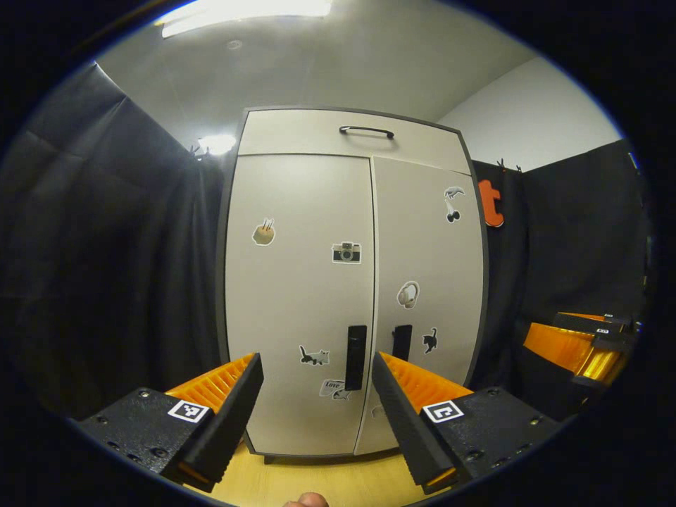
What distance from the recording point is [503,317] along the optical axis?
0.59m

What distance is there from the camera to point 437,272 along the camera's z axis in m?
0.37

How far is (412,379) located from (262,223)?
325mm

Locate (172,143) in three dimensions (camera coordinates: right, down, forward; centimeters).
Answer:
(-58.0, -45.8, 54.9)

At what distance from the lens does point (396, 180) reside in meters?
0.38

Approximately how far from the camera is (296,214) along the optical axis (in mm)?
354

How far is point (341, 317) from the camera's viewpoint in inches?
13.67

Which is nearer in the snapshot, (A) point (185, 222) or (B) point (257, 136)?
(B) point (257, 136)

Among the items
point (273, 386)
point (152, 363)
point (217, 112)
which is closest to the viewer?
point (273, 386)

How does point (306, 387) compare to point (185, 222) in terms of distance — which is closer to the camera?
point (306, 387)

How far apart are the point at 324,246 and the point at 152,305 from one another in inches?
22.91

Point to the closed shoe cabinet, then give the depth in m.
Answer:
[319, 282], 0.349 m

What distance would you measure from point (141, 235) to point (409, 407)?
73.0cm

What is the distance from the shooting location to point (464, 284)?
0.38 m

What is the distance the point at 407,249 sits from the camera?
36.8cm

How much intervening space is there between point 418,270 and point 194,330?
0.71 meters

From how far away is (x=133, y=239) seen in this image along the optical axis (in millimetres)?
434

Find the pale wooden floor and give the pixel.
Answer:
(319, 482)

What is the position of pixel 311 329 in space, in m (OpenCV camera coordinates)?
(-0.041, 0.140, 0.342)
